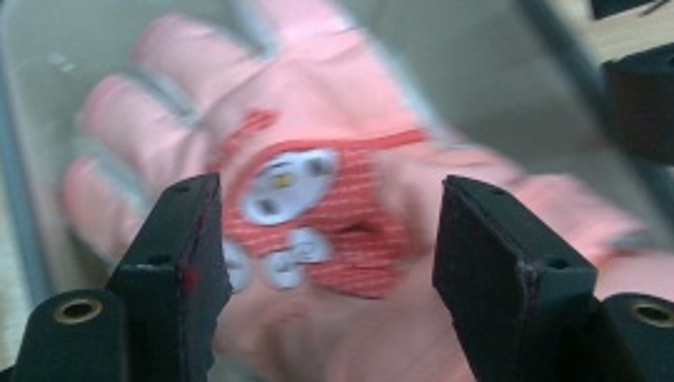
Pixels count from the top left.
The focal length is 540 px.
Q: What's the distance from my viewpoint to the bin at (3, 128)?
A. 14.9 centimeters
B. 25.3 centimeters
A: A.
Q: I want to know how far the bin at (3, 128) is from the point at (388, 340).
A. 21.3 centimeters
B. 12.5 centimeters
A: B.
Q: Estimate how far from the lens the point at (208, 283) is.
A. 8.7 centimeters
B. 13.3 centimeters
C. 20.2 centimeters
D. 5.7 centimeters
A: A.
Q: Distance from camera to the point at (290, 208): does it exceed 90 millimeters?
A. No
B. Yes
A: B.
